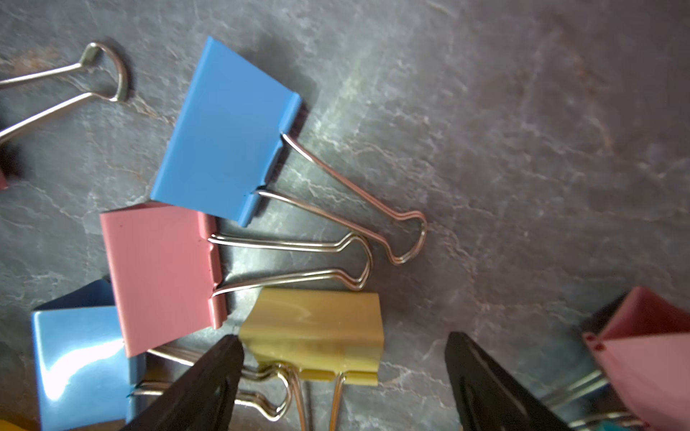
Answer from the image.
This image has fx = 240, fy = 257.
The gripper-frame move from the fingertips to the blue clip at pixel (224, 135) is 41 mm left, 73 mm up and 23 mm forward.
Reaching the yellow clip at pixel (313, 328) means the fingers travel 10 mm left, 15 mm up and 3 mm back.
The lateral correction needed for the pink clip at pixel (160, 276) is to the left.
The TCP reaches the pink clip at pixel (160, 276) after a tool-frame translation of 71 mm left, 25 mm up and 10 mm forward.
